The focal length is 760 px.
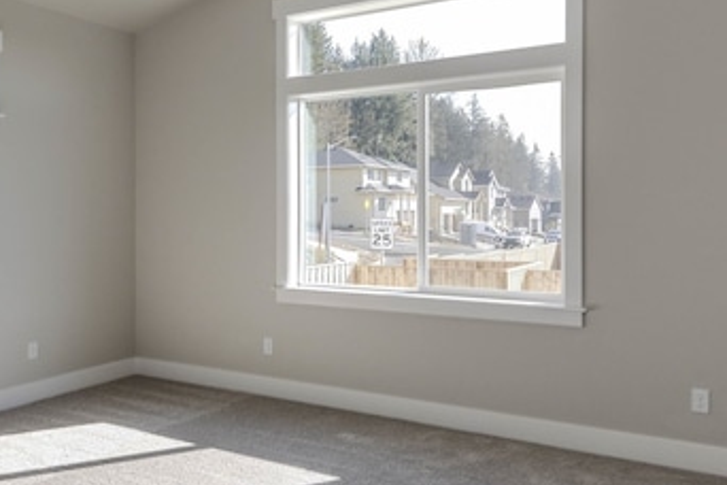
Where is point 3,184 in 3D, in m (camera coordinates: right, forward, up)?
(-2.34, 4.68, 0.38)

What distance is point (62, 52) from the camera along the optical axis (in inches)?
201

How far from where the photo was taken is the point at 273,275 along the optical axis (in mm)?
5274

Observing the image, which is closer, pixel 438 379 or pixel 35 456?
pixel 35 456

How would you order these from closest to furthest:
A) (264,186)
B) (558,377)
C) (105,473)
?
(105,473), (558,377), (264,186)

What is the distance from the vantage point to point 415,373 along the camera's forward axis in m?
4.81

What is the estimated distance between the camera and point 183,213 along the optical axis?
5598 millimetres

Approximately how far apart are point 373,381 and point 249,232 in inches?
52.5

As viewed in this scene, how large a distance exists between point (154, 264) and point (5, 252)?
1258mm

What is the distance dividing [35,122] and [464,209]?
9.50 ft

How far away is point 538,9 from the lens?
4459mm

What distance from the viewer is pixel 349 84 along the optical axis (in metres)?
4.97

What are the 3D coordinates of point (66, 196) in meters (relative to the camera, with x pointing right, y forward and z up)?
(-2.11, 5.18, 0.32)

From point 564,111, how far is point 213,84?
96.7 inches

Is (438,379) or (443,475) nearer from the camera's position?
(443,475)

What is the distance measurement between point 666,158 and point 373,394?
7.19 feet

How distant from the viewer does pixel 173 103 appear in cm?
559

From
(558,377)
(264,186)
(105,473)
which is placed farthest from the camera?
(264,186)

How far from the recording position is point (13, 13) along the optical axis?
4.71 m

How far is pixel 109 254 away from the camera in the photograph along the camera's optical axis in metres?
5.59

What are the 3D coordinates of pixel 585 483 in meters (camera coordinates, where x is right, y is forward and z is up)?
(1.03, 3.88, -1.14)

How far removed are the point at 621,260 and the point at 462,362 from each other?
1.07m

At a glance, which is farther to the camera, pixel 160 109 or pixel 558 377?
pixel 160 109
